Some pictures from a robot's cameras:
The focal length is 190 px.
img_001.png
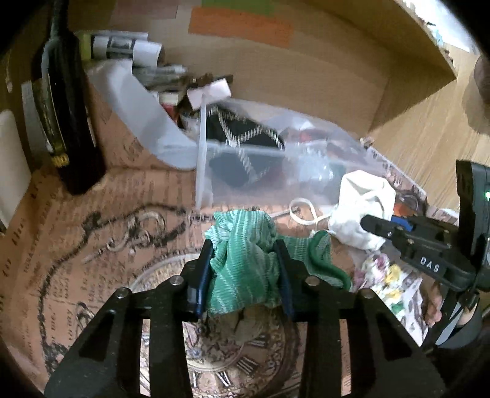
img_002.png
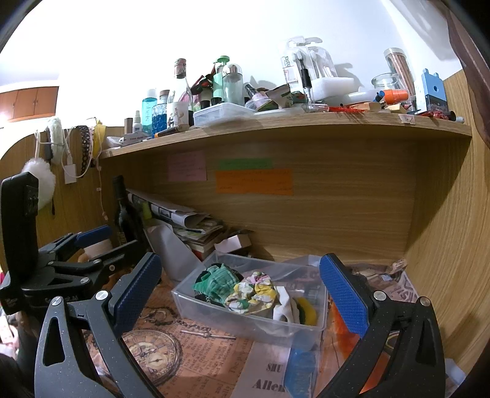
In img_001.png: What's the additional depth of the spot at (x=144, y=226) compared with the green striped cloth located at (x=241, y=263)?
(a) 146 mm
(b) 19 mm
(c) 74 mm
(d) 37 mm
(c)
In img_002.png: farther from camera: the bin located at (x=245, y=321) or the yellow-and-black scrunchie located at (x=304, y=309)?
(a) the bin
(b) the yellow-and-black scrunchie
(b)
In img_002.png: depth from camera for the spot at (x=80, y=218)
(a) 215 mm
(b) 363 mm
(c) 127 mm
(b)
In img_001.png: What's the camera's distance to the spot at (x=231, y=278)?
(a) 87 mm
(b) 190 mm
(a)
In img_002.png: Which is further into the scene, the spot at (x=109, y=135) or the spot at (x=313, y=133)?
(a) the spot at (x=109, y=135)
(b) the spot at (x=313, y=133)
(a)
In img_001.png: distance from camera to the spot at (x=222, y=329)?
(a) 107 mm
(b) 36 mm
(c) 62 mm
(a)
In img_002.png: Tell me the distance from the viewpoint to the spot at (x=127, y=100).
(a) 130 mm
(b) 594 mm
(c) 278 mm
(b)
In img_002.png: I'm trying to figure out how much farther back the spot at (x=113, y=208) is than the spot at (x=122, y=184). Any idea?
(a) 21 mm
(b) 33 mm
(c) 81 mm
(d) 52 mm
(c)
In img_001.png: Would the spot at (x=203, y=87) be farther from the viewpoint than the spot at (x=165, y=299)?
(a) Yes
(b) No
(a)
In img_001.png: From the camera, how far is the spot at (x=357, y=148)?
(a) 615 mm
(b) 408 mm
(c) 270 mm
(c)
